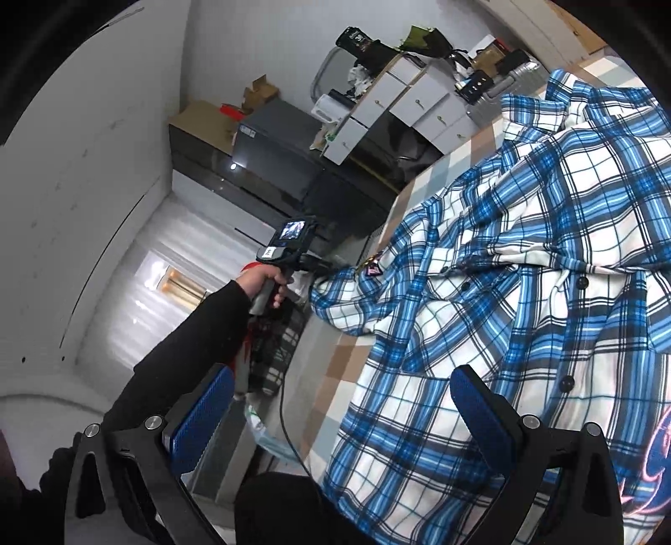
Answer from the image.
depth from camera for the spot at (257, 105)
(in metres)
1.68
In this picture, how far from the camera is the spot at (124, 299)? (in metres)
2.32
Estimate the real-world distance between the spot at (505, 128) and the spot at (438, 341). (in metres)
0.33
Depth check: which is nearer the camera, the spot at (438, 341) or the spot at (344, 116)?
spot at (438, 341)
